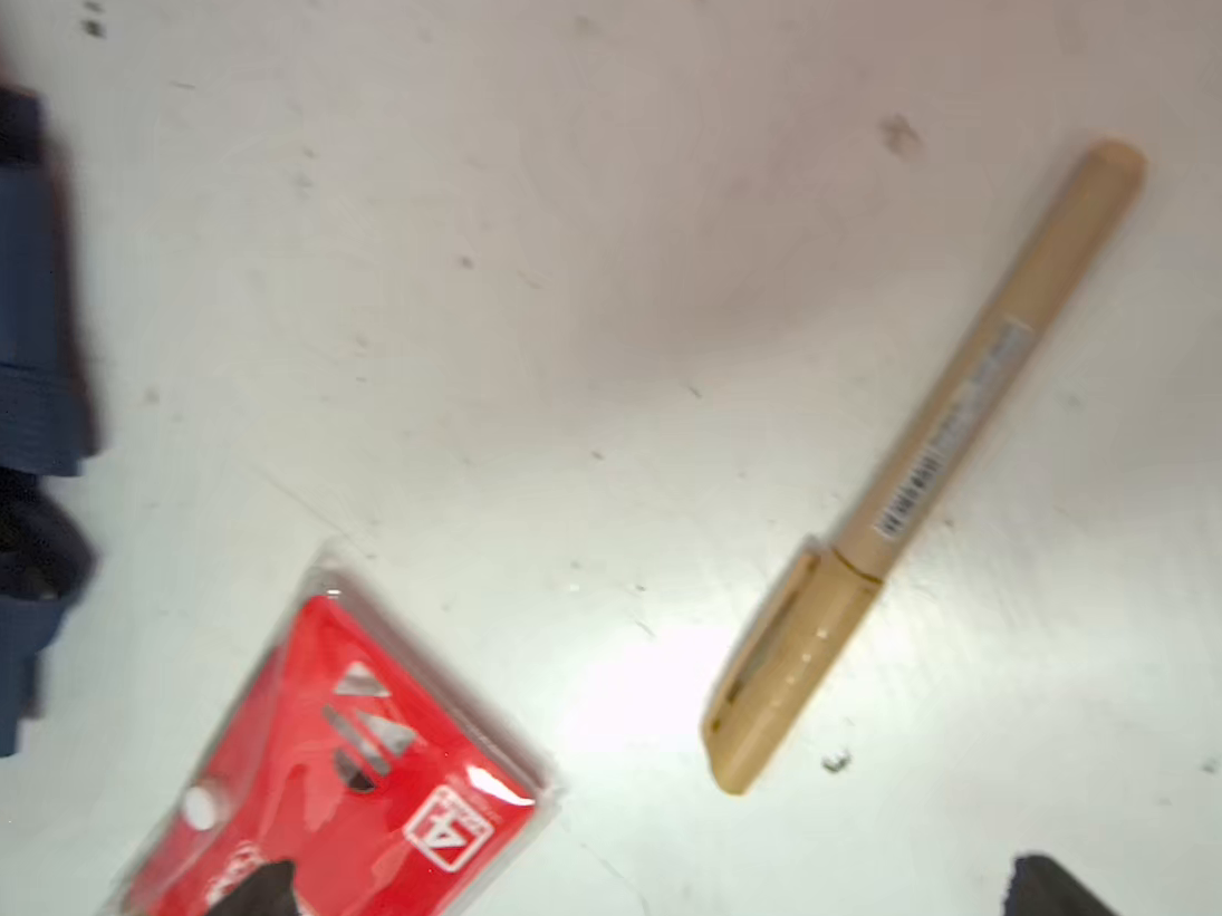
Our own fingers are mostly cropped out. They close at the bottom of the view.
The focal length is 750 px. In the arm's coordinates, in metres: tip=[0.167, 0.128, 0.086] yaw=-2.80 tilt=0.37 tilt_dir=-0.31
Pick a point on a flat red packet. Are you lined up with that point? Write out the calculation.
Flat red packet: at (342, 802)
Spot straight below the gripper: (778, 641)
Gap right in the picture ≈ -0.113 m
Gap up in the picture ≈ -0.056 m
Picture right, in the arm's axes = (cos(yaw), sin(yaw)) = (cos(-2.80), sin(-2.80)) = (-0.942, -0.335)
Picture up, in the arm's axes = (-sin(yaw), cos(yaw)) = (0.335, -0.942)
Move = gap right × picture right + gap up × picture up = -0.113 × (-0.942, -0.335) + (-0.056) × (0.335, -0.942) = (0.088, 0.091) m
Goal = tip + move = (0.167, 0.128) + (0.088, 0.091) = (0.255, 0.219) m
Length of the move = √(0.088² + 0.091²) = 0.127 m
Lined up (within 0.02 m)? 0.127 ≥ 0.02, so no
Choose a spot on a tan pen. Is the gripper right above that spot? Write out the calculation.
Tan pen: at (935, 453)
Spot straight below the gripper: (778, 641)
Gap right in the picture ≈ 0.029 m
Gap up in the picture ≈ 0.041 m
Picture right, in the arm's axes = (cos(yaw), sin(yaw)) = (cos(-2.80), sin(-2.80)) = (-0.942, -0.335)
Picture up, in the arm's axes = (-sin(yaw), cos(yaw)) = (0.335, -0.942)
Move = gap right × picture right + gap up × picture up = 0.029 × (-0.942, -0.335) + 0.041 × (0.335, -0.942) = (-0.014, -0.048) m
Goal = tip + move = (0.167, 0.128) + (-0.014, -0.048) = (0.153, 0.080) m
Length of the move = √((-0.014)² + (-0.048)²) = 0.050 m
Lined up (within 0.02 m)? 0.050 ≥ 0.02, so no
